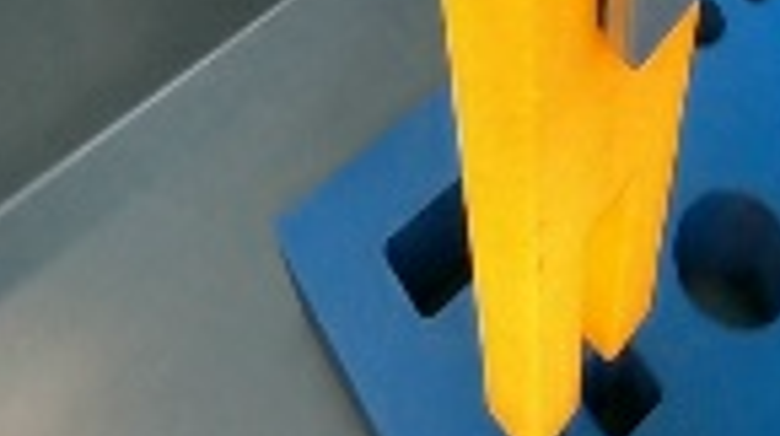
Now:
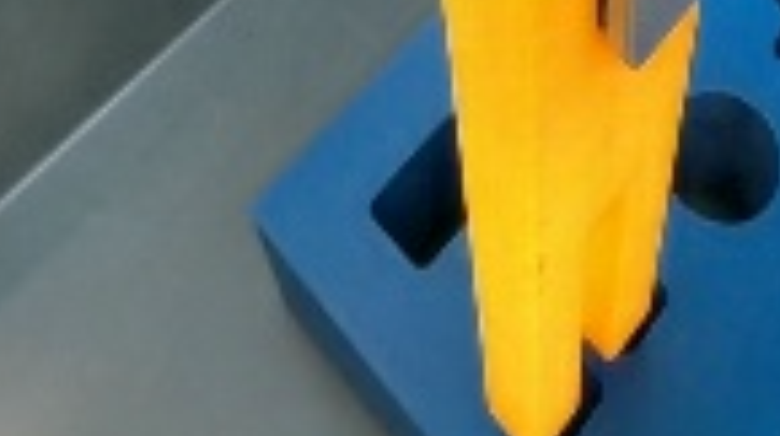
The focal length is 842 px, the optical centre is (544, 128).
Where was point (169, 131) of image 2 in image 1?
[217, 125]
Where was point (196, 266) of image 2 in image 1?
[226, 262]
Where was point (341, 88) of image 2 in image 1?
[382, 111]
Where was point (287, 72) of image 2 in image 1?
[333, 86]
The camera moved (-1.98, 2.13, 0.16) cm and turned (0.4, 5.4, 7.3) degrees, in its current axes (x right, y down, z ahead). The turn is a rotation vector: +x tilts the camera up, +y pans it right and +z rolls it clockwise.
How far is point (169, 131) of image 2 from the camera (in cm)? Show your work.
Match in image 1: (217, 125)
Lens distortion: small
With the camera's turn undone = (217, 125) rotated by (-0.4, -5.4, -7.3) degrees = (125, 179)
Shift in y = 179 − 131 = 48 px
Pixels from centre = 179 − 128 = 51 px
Depth = (focal length × move down − pixels from centre × move ahead) ÷ shift = (842 × 2.13 − 51 × 0.16) ÷ 48 = (1793.46 − 8.16) ÷ 48 = 1785.3 ÷ 48 = 37.2 cm
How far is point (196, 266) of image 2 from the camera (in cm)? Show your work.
Match in image 1: (226, 262)
Lens distortion: small, but non-square pixels can throw off triangulation
Depth ≈ 33.2 cm
